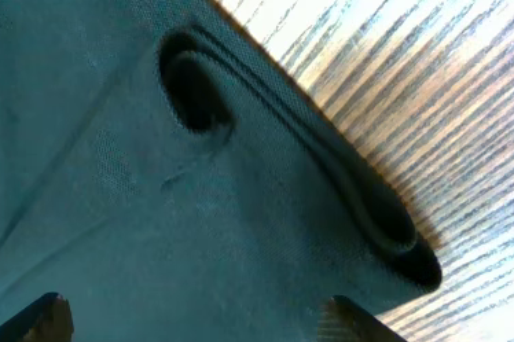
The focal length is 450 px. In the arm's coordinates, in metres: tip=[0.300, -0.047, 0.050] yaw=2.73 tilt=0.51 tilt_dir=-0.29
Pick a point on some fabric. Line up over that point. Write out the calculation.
Fabric: at (57, 142)
Going straight down, the gripper lands at: (278, 196)
Gap right in the picture ≈ -0.096 m
Gap up in the picture ≈ -0.006 m (measured parallel to the ground, though from here the point appears above the landing spot)
Picture right, in the arm's axes = (cos(yaw), sin(yaw)) = (cos(2.73), sin(2.73)) = (-0.916, 0.400)
Picture up, in the arm's axes = (-sin(yaw), cos(yaw)) = (-0.400, -0.916)
Move = gap right × picture right + gap up × picture up = -0.096 × (-0.916, 0.400) + (-0.006) × (-0.400, -0.916) = (0.090, -0.033) m
New position = tip + move = (0.300, -0.047) + (0.090, -0.033) = (0.390, -0.080) m
Length of the move = √(0.090² + (-0.033)²) = 0.096 m
Lined up before moving (within 0.02 m)? 0.096 ≥ 0.02, so no
